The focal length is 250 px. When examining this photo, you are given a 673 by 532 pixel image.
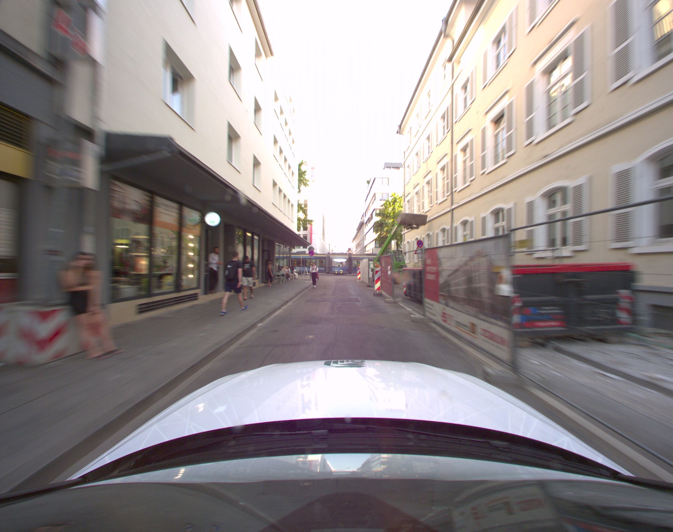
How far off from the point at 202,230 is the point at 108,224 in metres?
3.61

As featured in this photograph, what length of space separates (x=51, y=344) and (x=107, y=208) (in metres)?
2.90

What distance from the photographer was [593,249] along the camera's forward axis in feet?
22.2

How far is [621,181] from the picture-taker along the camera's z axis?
6047 mm

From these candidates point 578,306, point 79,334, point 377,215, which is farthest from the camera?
point 377,215

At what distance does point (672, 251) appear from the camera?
5.13 m

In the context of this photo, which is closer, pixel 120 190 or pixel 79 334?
pixel 79 334

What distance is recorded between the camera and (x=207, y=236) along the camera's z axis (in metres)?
9.12

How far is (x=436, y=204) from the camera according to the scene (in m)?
17.9

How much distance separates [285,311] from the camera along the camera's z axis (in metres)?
8.24

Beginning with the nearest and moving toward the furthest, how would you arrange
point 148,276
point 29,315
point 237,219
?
point 29,315 < point 148,276 < point 237,219

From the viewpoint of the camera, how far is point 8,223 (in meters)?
3.80

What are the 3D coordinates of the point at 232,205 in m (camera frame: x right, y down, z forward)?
(-4.11, -2.21, 9.52)

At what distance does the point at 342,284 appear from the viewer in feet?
64.2

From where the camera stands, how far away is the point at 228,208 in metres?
10.0

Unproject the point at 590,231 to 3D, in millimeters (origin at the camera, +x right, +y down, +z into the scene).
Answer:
(6780, -879, 6864)

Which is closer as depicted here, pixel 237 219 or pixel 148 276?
pixel 148 276

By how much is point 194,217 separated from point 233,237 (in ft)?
10.4

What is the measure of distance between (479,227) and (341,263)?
27.9 metres

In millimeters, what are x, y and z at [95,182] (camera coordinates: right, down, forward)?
(-4120, -1357, 4219)

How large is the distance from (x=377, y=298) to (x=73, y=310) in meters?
9.97

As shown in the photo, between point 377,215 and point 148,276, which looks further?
point 377,215

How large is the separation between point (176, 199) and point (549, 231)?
12.0 metres
